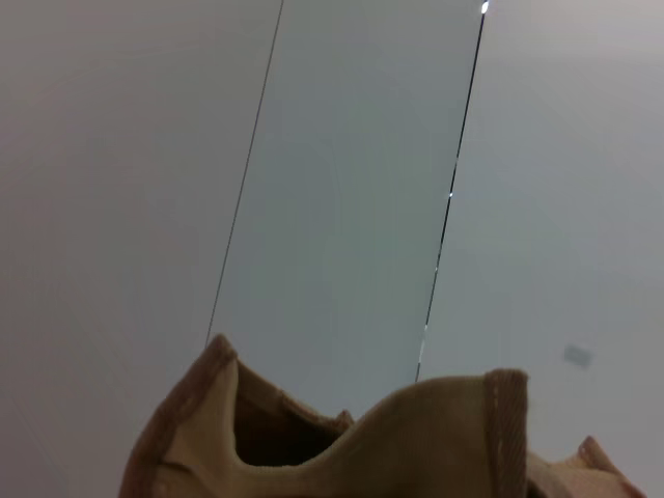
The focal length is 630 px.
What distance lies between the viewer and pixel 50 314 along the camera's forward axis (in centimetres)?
42.6

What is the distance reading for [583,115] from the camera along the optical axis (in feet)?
2.701

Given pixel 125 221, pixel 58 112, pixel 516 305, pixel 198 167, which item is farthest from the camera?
pixel 516 305

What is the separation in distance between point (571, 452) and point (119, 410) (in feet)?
1.724

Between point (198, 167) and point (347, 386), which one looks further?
point (347, 386)

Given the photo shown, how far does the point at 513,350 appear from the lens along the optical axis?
792 millimetres

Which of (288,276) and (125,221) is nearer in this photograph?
(125,221)

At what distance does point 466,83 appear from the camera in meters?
0.904

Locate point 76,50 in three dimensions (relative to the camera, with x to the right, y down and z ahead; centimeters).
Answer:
(-16.9, -13.7, 43.3)

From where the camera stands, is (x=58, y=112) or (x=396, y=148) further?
(x=396, y=148)

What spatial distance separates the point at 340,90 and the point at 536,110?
32.2cm

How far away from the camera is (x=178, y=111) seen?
50.5 centimetres

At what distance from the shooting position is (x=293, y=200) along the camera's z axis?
2.038 ft

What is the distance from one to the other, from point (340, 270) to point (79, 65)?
1.132ft

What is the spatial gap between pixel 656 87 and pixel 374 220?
1.294 ft

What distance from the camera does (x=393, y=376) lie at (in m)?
0.788

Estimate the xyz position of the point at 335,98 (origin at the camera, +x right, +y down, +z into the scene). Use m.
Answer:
(0.011, -0.162, 0.668)

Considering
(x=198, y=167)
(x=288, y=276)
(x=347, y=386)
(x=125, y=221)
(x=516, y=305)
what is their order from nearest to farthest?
1. (x=125, y=221)
2. (x=198, y=167)
3. (x=288, y=276)
4. (x=347, y=386)
5. (x=516, y=305)

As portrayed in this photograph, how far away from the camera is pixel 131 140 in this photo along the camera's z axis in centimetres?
47.0

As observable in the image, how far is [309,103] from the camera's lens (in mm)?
636

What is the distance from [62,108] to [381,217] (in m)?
0.405

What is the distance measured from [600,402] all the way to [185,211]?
527 millimetres

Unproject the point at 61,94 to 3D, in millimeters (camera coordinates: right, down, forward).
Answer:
(-176, -105, 426)
